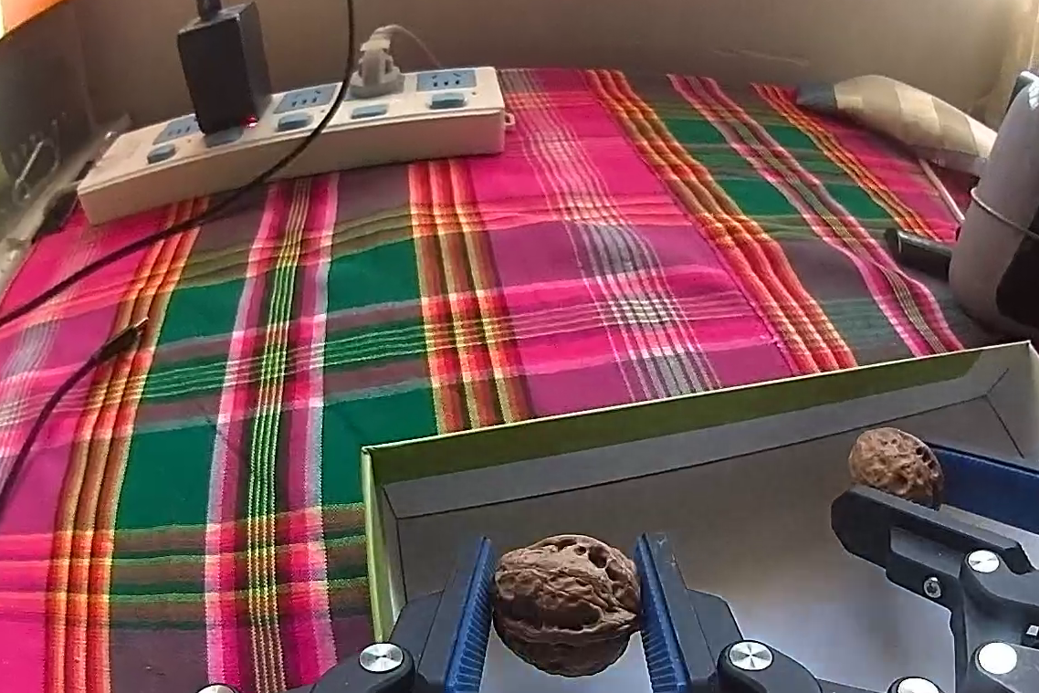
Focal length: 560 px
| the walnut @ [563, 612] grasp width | 1.1 inches. |
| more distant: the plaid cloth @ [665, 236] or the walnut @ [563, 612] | The plaid cloth. |
